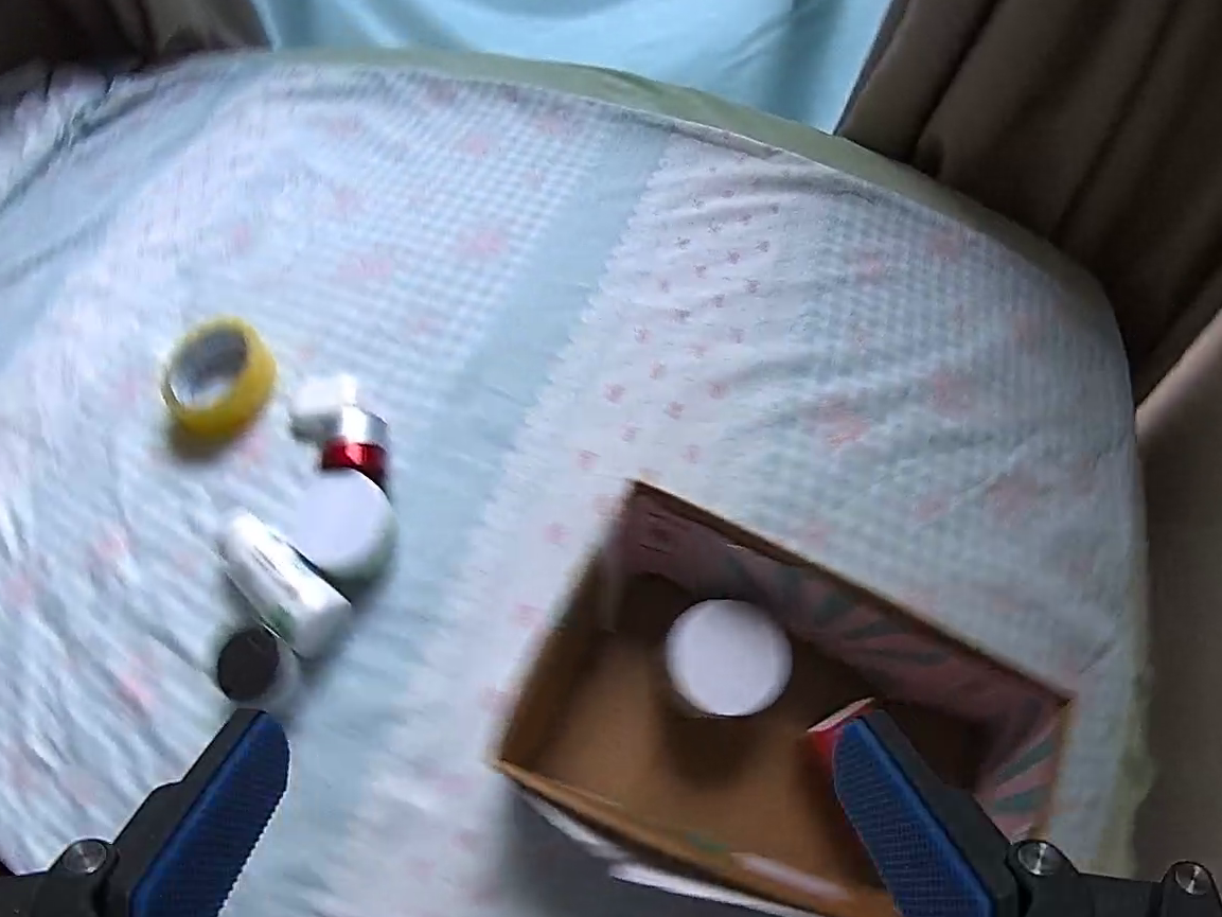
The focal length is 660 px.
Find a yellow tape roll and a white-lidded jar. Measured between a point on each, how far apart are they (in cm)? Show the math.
Yellow tape roll: at (218, 385), depth ~ 49.6 cm
White-lidded jar: at (729, 658), depth ~ 35.1 cm
Gap across the image ~ 42.9 cm
Depth gap = 49.6 - 35.1 = 14.5 cm
Distance = sqrt(gap across the image**2 + depth gap**2) = sqrt(42.9**2 + 14.5**2) = 45.3 cm
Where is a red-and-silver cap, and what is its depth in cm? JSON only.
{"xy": [356, 445], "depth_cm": 43.4}
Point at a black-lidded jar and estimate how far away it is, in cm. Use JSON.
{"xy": [252, 667], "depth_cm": 37.1}
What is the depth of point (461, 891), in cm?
35.5
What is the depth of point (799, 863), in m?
0.349
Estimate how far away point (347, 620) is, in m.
0.425
